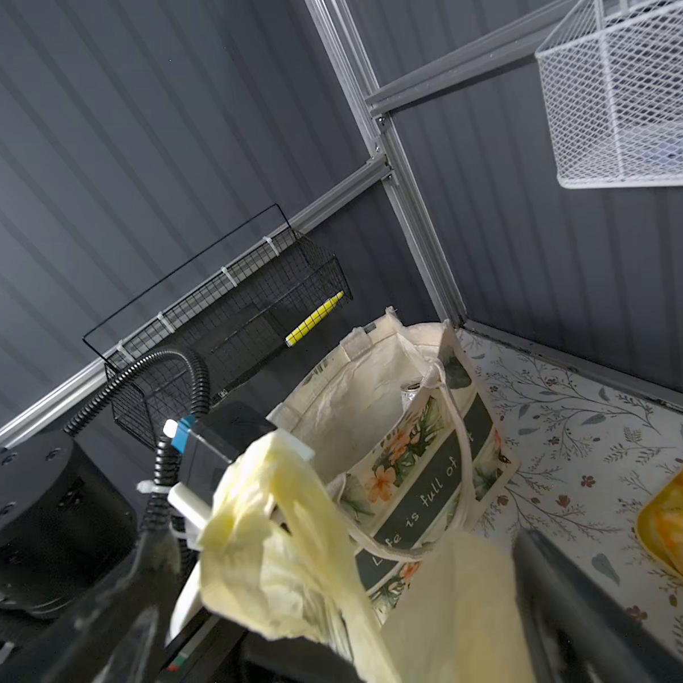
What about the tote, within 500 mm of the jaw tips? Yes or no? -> Yes
